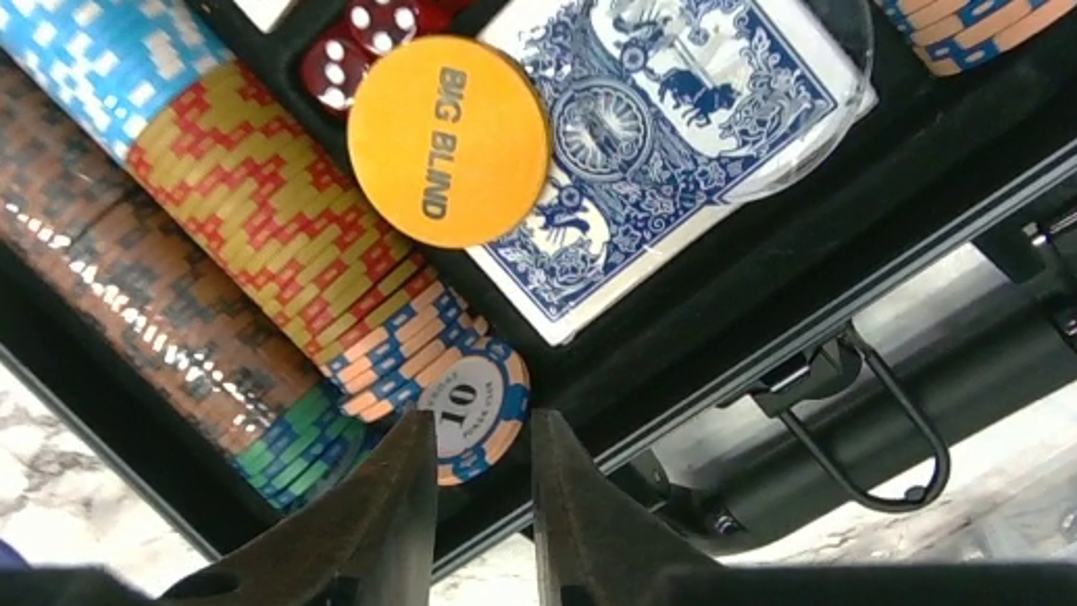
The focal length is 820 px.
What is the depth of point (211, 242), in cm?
19.2
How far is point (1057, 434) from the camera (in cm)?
20.6
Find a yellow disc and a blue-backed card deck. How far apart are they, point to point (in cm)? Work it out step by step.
Yellow disc: pixel (451, 128), depth ≈ 18.2 cm
Blue-backed card deck: pixel (686, 71), depth ≈ 16.5 cm
Offset in the image plane ≈ 4.9 cm
Depth offset = 18.2 - 16.5 = 1.7 cm
Distance = sqrt(offset in the image plane^2 + depth offset^2) = sqrt(4.9^2 + 1.7^2) = 5.2 cm
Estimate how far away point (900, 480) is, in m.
0.221
